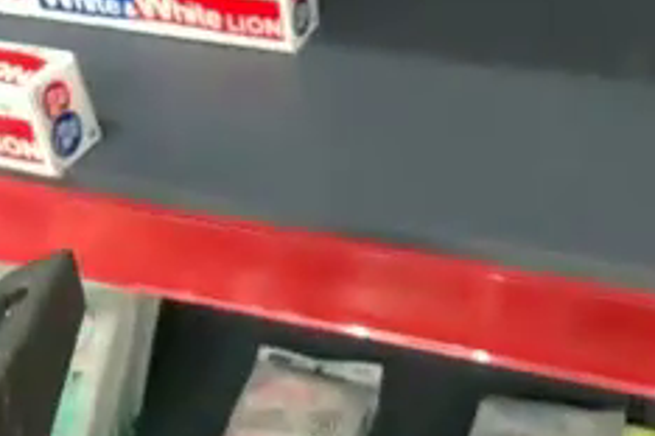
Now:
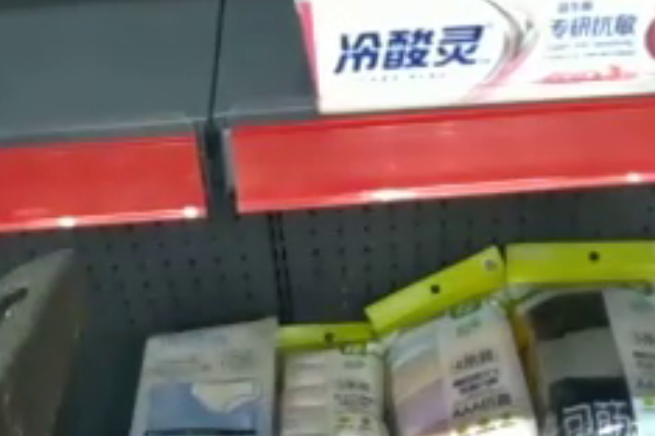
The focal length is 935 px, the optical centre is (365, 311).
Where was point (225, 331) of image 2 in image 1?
[566, 415]
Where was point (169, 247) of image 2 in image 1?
hidden
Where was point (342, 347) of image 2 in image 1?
out of view
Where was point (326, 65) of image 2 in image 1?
out of view
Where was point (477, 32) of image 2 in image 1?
out of view
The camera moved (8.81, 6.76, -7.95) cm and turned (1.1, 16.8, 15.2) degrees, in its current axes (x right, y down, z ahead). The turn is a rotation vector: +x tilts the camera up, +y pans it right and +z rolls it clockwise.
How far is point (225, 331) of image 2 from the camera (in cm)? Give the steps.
Same point in image 1: (566, 415)
Lens distortion: small
Corrected for the turn = (566, 415) rotated by (-1.1, -16.8, -15.2) degrees = (314, 411)
Shift in x = 314 - 225 = 89 px
Pixels from centre = 314 - 365 = -51 px
Depth = (focal length * move right - pixels from centre * move ahead) / shift = (935 * 8.81 - (-51) * (-7.95)) / 89 = (8237.35 - 405.45) / 89 = 7831.9 / 89 = 88.0 cm
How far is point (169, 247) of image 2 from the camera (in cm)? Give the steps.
Same point in image 1: hidden, so can't triangulate
Depth ~ 86.1 cm
